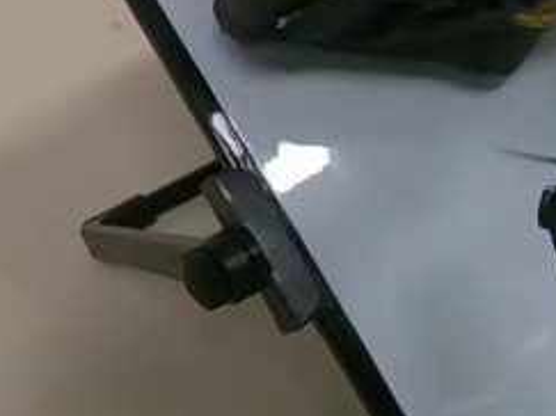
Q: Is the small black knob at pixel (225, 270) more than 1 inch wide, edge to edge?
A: No
